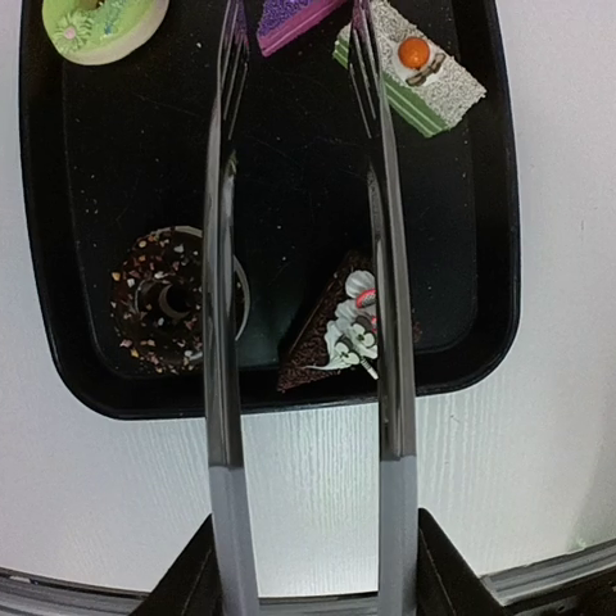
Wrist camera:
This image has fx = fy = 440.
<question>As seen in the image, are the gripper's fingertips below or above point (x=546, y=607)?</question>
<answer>above</answer>
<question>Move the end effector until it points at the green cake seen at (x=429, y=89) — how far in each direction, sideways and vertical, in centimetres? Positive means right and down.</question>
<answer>(4.8, -9.7)</answer>
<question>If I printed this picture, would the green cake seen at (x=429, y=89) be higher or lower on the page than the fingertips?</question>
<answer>higher</answer>
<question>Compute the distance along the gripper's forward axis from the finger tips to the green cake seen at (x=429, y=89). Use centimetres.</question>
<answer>13.1</answer>
